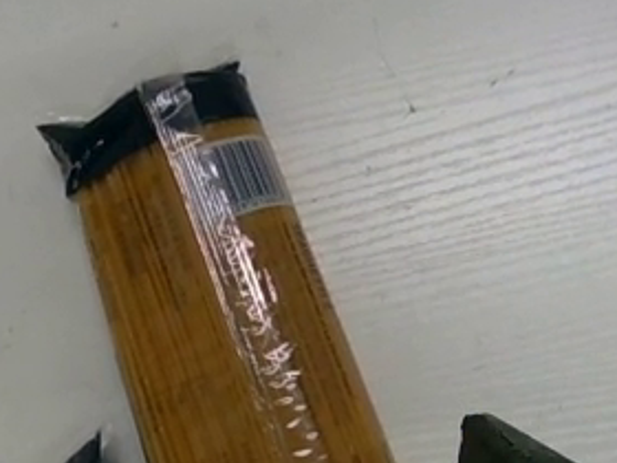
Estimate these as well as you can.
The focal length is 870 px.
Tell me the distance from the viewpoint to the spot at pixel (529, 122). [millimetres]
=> 322 millimetres
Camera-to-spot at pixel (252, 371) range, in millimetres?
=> 278 millimetres
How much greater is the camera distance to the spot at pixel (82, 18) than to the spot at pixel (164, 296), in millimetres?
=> 65 millimetres
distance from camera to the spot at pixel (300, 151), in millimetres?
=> 331 millimetres
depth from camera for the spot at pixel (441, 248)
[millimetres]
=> 314 millimetres
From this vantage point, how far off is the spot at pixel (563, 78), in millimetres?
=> 324 millimetres
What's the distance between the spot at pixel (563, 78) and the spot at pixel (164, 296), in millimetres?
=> 161 millimetres
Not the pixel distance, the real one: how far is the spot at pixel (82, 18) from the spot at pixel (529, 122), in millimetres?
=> 180 millimetres
